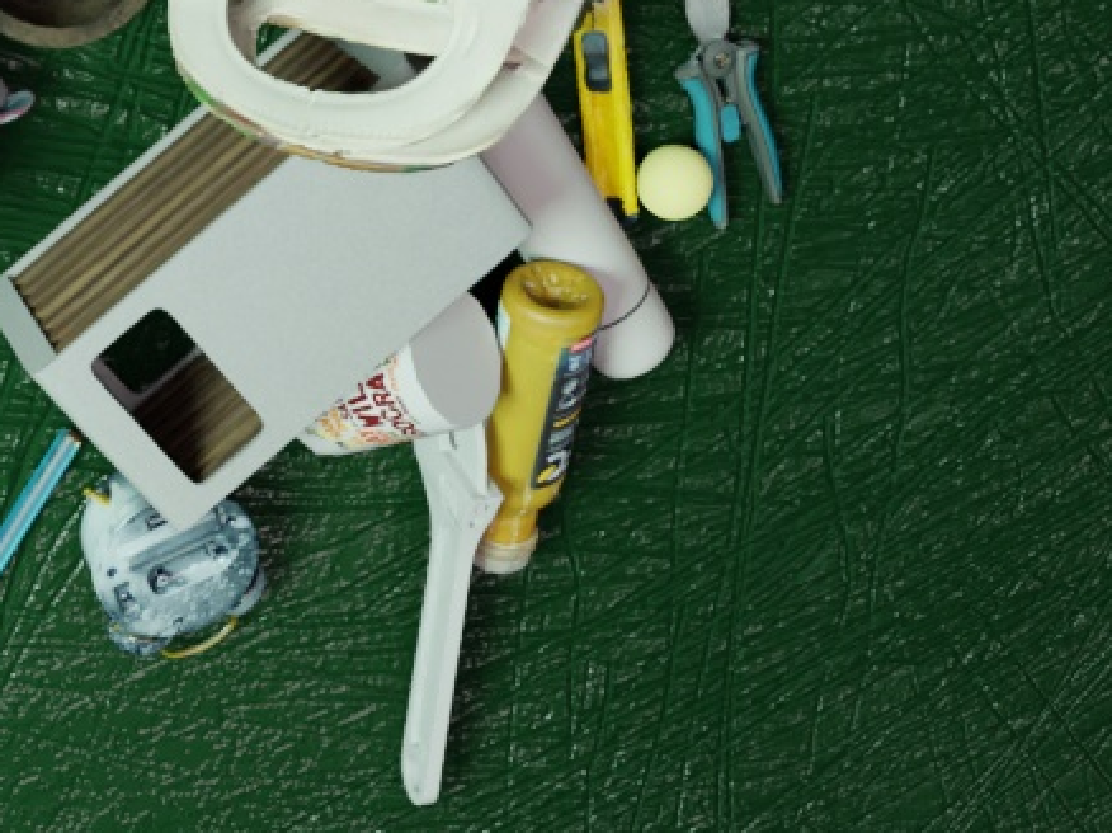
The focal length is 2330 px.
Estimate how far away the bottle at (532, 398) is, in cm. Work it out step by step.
Edges: (552, 260), (522, 569)
True size across the line of sight ≈ 16.5 cm
Size in the image = √((552 − 522)² + (569 − 260)²) = 310 px
Distance from the camera = focal length × true size / size in the image = 2330 × 16.5 / 310 = 124.0 cm
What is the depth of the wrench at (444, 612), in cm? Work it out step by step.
Edges: (451, 430), (437, 799)
True size across the line of sight ≈ 20.4 cm
Size in the image = √((451 − 437)² + (799 − 430)²) = 369 px
Distance from the camera = focal length × true size / size in the image = 2330 × 20.4 / 369 = 128.8 cm
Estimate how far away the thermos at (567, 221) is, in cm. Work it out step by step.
Edges: (507, 131), (650, 371)
True size across the line of sight ≈ 14.6 cm
Size in the image = √((650 − 507)² + (371 − 131)²) = 279 px
Distance from the camera = focal length × true size / size in the image = 2330 × 14.6 / 279 = 121.9 cm
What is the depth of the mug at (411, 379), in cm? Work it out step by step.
Edges: (311, 451), (481, 306)
True size across the line of sight ≈ 11.5 cm
Size in the image = √((481 − 311)² + (451 − 306)²) = 223 px
Distance from the camera = focal length × true size / size in the image = 2330 × 11.5 / 223 = 120.2 cm
